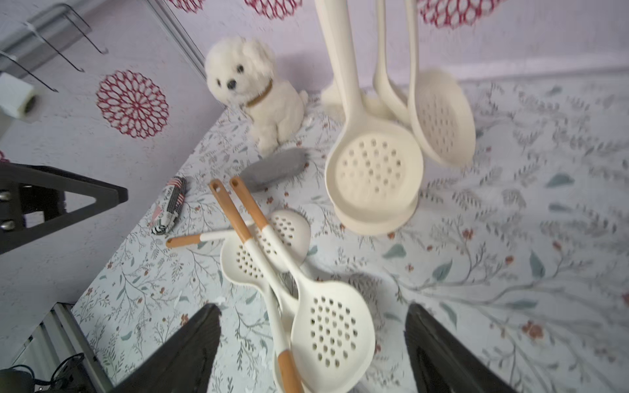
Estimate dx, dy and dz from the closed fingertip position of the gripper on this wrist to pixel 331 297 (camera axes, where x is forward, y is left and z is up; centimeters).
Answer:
(19.9, -2.6, -8.0)

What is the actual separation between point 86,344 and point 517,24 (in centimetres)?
99.4

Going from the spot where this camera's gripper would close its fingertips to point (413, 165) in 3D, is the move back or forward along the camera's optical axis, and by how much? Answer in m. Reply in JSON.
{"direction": "forward", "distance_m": 0.148}

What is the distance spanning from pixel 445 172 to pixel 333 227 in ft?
0.66

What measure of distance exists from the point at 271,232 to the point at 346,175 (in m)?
0.17

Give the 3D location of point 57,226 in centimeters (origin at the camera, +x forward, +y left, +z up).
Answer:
(18.3, 21.2, -2.6)

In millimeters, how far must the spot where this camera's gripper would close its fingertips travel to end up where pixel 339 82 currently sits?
202

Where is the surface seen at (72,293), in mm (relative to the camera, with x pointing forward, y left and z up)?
(585, 639, -251)

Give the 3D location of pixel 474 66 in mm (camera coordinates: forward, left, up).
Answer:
(446, -332, 239)

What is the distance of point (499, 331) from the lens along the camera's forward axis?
23.8cm

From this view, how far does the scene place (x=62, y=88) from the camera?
20.15 inches

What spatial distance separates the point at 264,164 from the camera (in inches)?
19.18

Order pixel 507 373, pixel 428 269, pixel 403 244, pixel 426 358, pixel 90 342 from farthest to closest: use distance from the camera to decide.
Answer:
pixel 90 342
pixel 403 244
pixel 428 269
pixel 507 373
pixel 426 358

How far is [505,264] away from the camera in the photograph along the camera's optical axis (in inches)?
10.45

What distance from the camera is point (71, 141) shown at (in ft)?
1.76

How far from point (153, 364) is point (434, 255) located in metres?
0.32

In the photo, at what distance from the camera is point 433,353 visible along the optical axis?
0.07 m

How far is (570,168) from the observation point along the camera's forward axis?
0.29 m

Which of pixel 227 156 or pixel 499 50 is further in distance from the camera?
pixel 227 156

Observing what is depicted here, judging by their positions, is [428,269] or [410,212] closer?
[428,269]

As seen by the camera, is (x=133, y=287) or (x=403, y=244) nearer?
(x=403, y=244)

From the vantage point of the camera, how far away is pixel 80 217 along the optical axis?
0.19 meters

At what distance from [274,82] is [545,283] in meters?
0.52

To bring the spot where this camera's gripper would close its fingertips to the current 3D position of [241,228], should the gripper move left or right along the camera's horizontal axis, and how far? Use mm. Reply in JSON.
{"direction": "left", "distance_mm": 117}

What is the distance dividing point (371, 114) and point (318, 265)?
22.6cm

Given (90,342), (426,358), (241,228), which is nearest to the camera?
(426,358)

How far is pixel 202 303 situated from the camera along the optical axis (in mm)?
397
